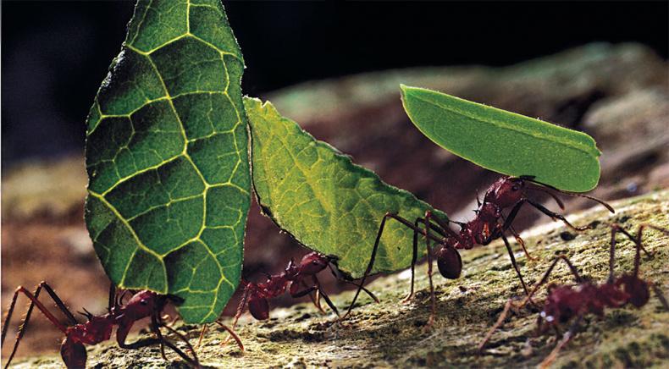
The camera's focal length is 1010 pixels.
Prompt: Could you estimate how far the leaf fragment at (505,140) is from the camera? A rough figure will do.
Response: 6 cm

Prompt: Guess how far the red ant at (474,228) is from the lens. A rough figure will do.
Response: 7 cm

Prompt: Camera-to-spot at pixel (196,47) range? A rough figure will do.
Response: 6 cm

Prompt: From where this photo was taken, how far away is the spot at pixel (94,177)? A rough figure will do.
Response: 6 cm

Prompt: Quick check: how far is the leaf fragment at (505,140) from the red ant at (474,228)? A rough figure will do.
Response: 1 cm

